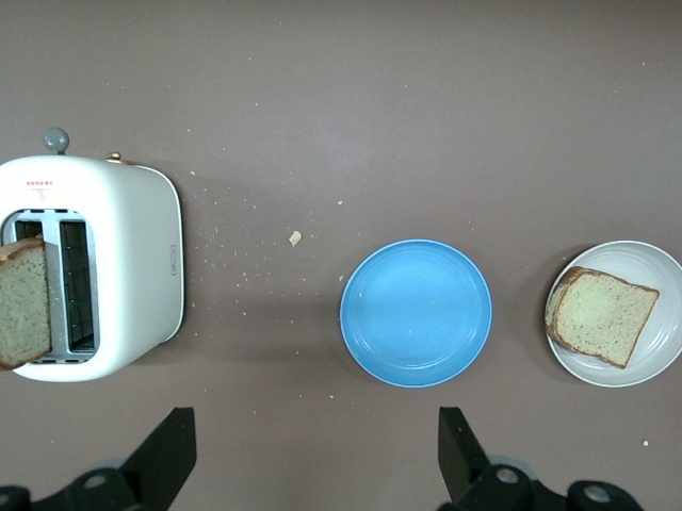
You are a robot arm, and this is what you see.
The distance between the camera and the spot at pixel x=528, y=480 comes out to 10.3 cm.
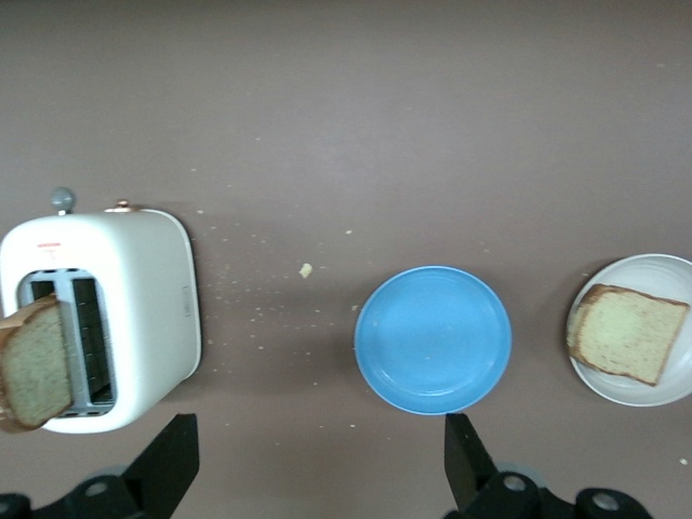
The distance between the camera and the spot at pixel x=119, y=202 comes out to 53.9 cm.
